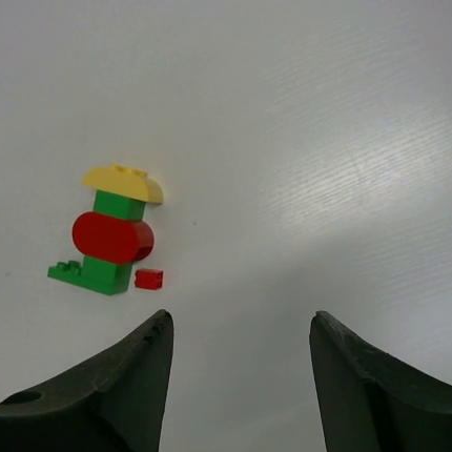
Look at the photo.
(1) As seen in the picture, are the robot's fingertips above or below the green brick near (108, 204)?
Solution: below
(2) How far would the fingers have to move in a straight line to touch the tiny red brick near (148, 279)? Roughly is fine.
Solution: around 220 mm
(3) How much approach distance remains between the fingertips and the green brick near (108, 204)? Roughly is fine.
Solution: around 174 mm
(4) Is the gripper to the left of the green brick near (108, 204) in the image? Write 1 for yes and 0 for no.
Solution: 0
